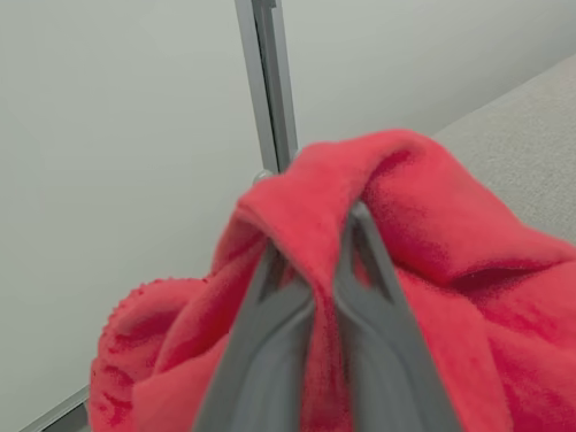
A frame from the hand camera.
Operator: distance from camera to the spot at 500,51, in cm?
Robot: approx. 114.1 cm
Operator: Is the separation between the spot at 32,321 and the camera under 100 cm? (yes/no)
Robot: yes
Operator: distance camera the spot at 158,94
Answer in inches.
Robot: approx. 27.3 in
